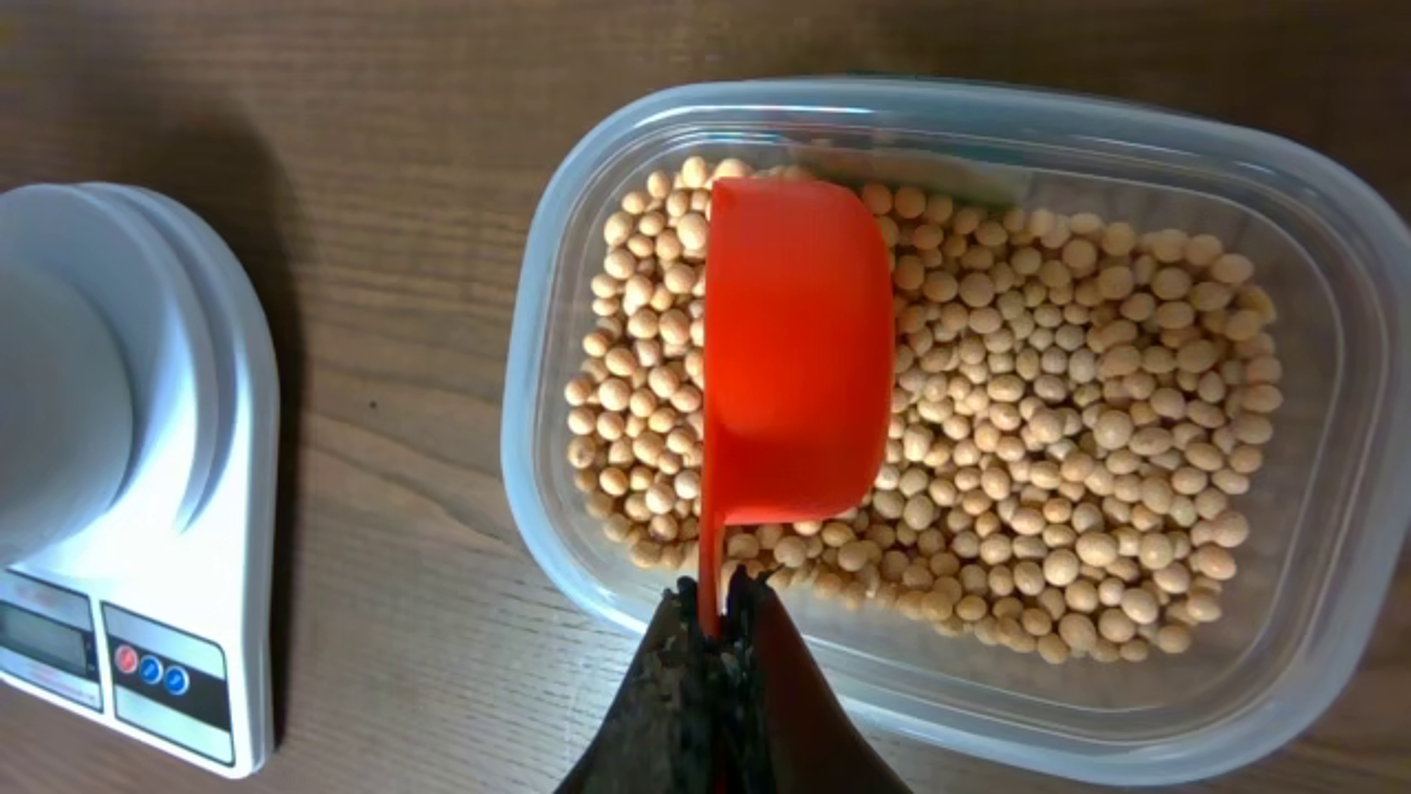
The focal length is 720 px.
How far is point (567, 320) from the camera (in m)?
0.159
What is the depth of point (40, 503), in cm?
21.3
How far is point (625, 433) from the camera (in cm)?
16.6
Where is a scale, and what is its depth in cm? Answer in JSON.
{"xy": [135, 605], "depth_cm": 27.5}
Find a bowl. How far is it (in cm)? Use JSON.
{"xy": [1173, 717], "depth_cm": 12.6}
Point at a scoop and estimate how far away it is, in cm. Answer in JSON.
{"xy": [796, 261], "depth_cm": 10.9}
